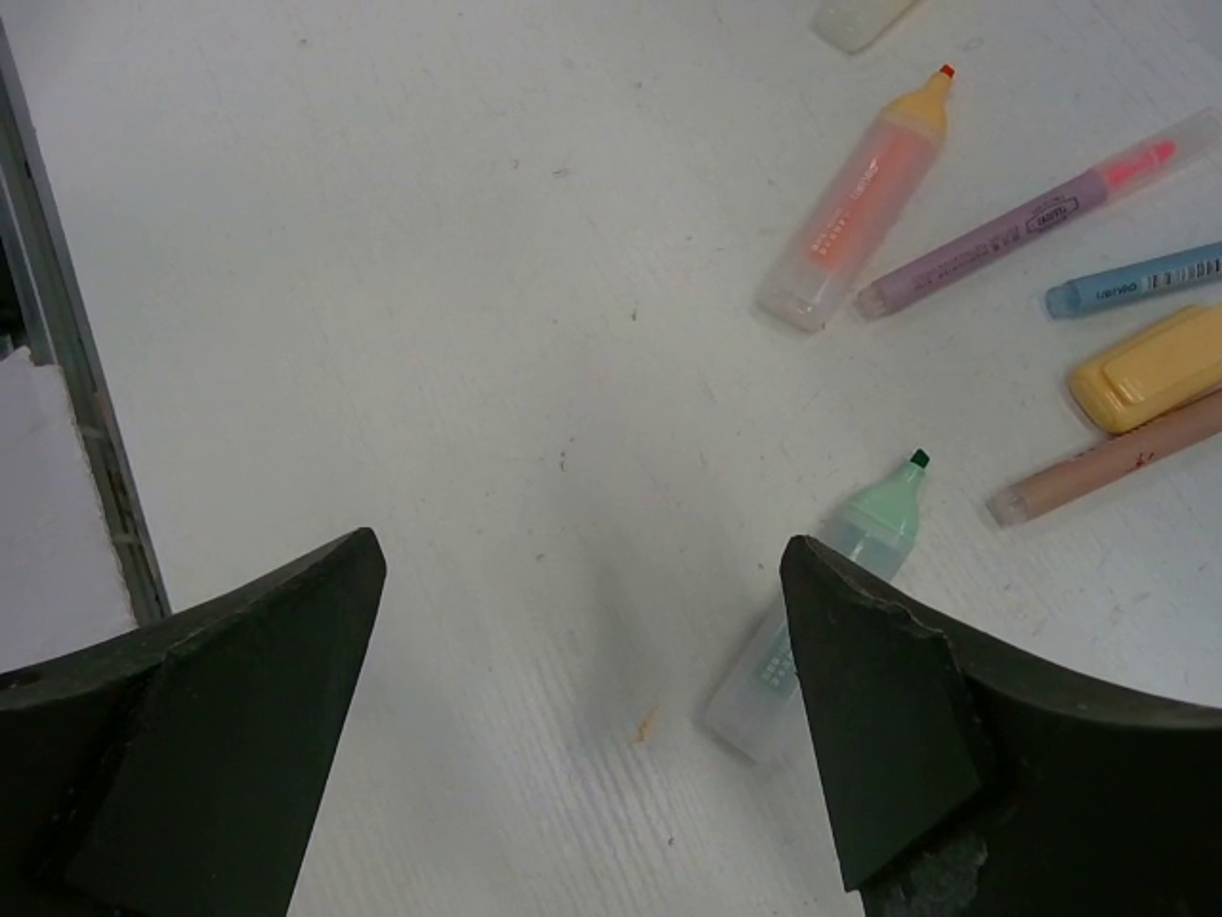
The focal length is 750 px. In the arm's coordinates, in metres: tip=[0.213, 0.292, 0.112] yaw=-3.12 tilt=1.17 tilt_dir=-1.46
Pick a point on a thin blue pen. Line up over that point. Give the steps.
Thin blue pen: pixel (1093, 295)
Going straight down, the gripper lands at: (649, 602)
Error right in the picture ≈ 0.137 m
Error up in the picture ≈ 0.089 m
Picture right, in the arm's axes = (cos(yaw), sin(yaw)) = (cos(-3.12), sin(-3.12)) = (-1.000, -0.022)
Picture up, in the arm's axes = (-sin(yaw), cos(yaw)) = (0.022, -1.000)
Move = error right × picture right + error up × picture up = 0.137 × (-1.000, -0.022) + 0.089 × (0.022, -1.000) = (-0.135, -0.092) m
Target = tip + move = (0.213, 0.292) + (-0.135, -0.092) = (0.078, 0.200) m
Length of the move = √((-0.135)² + (-0.092)²) = 0.163 m
Lined up before the move (within 0.02 m)? 0.163 ≥ 0.02, so no
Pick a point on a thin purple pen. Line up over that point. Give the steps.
Thin purple pen: pixel (1186, 142)
Going straight down, the gripper lands at: (649, 602)
Error right in the picture ≈ 0.174 m
Error up in the picture ≈ 0.142 m
Picture right, in the arm's axes = (cos(yaw), sin(yaw)) = (cos(-3.12), sin(-3.12)) = (-1.000, -0.022)
Picture up, in the arm's axes = (-sin(yaw), cos(yaw)) = (0.022, -1.000)
Move = error right × picture right + error up × picture up = 0.174 × (-1.000, -0.022) + 0.142 × (0.022, -1.000) = (-0.171, -0.146) m
Target = tip + move = (0.213, 0.292) + (-0.171, -0.146) = (0.042, 0.146) m
Length of the move = √((-0.171)² + (-0.146)²) = 0.225 m
Lined up before the move (within 0.02 m)? 0.225 ≥ 0.02, so no
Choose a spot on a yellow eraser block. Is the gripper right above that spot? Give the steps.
Yellow eraser block: pixel (1169, 363)
Going straight down, the gripper lands at: (649, 602)
Error right in the picture ≈ 0.150 m
Error up in the picture ≈ 0.063 m
Picture right, in the arm's axes = (cos(yaw), sin(yaw)) = (cos(-3.12), sin(-3.12)) = (-1.000, -0.022)
Picture up, in the arm's axes = (-sin(yaw), cos(yaw)) = (0.022, -1.000)
Move = error right × picture right + error up × picture up = 0.150 × (-1.000, -0.022) + 0.063 × (0.022, -1.000) = (-0.149, -0.066) m
Target = tip + move = (0.213, 0.292) + (-0.149, -0.066) = (0.064, 0.226) m
Length of the move = √((-0.149)² + (-0.066)²) = 0.163 m
Lined up (within 0.02 m)? 0.163 ≥ 0.02, so no
